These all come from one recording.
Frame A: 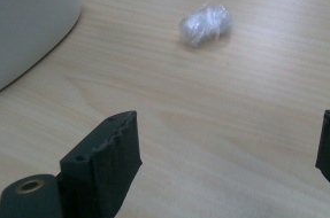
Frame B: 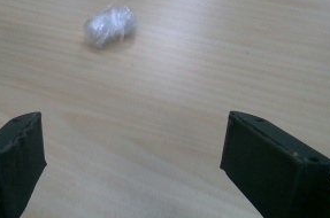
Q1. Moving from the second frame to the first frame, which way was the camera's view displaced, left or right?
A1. left

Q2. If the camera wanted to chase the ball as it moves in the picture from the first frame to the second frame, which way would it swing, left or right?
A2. left

